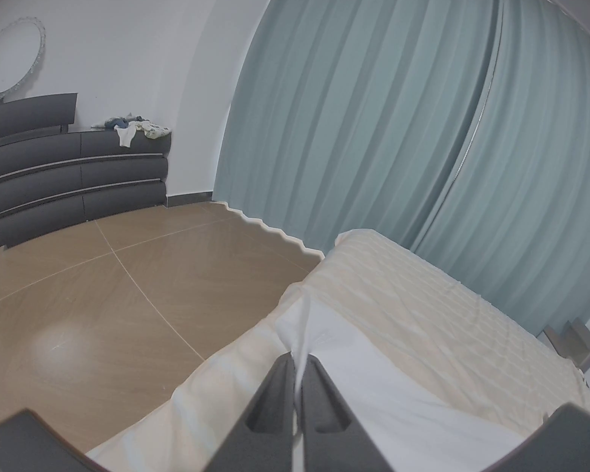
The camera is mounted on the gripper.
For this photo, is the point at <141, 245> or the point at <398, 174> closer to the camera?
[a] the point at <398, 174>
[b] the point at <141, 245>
b

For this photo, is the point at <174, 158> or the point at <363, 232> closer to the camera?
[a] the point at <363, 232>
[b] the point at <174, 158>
a

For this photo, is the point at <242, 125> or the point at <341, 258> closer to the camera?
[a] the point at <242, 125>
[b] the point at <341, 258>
b

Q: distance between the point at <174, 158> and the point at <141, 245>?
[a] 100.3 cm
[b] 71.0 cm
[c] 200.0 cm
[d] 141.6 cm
b

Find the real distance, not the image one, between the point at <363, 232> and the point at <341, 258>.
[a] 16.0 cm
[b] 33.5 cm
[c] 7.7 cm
b

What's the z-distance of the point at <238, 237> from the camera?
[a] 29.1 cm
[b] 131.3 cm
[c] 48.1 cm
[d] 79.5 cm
b

